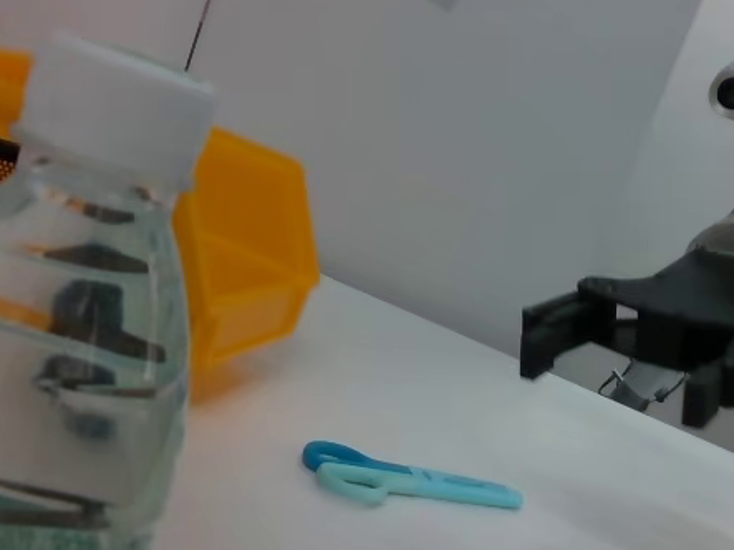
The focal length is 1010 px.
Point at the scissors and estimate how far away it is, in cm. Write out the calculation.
Pixel: (408, 476)
Opposite edges: (301, 461), (490, 508)
Span in the image = √((490 - 301)² + (508 - 461)²) = 195 px
True span ≈ 10.0 cm
Depth = focal length · true span / span in the image = 1010 · 10.0 / 195 = 51.8 cm
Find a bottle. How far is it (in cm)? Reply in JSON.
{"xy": [37, 403], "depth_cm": 16.5}
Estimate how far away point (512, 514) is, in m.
0.510
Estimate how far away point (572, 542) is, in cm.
50.4
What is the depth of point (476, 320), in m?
0.872
